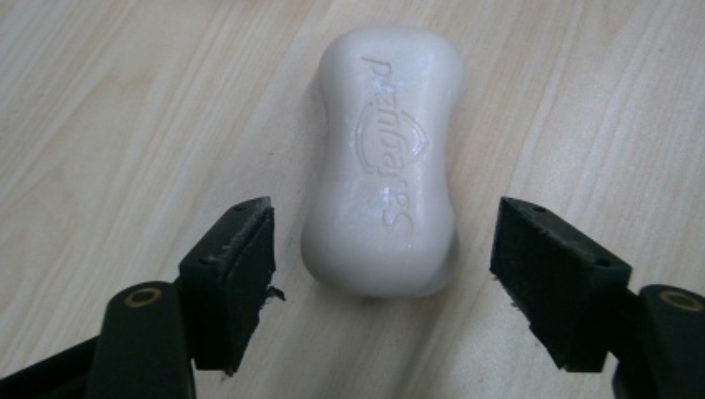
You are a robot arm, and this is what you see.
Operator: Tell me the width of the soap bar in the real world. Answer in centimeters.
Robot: 3.9
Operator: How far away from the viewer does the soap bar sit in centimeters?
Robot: 11.0
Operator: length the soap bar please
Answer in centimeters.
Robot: 8.9
